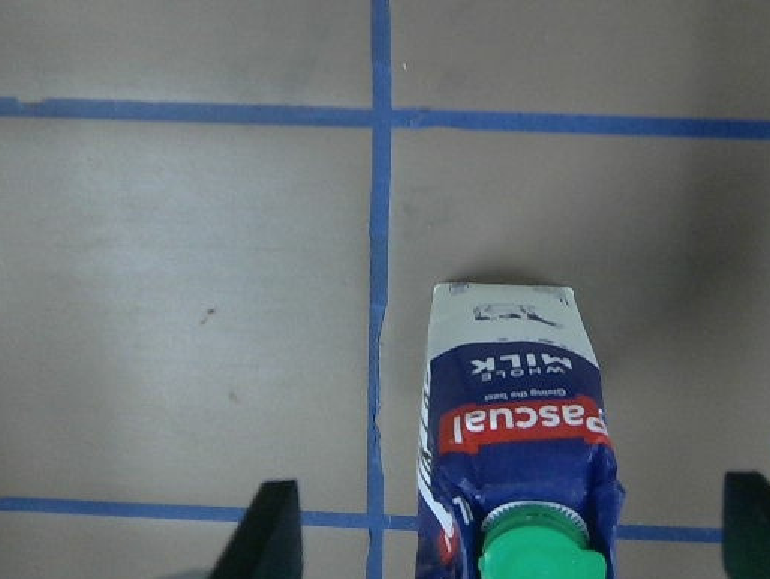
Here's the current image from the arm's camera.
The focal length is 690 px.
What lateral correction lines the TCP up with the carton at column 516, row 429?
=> 0.006 m right
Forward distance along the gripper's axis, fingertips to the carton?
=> 0.054 m
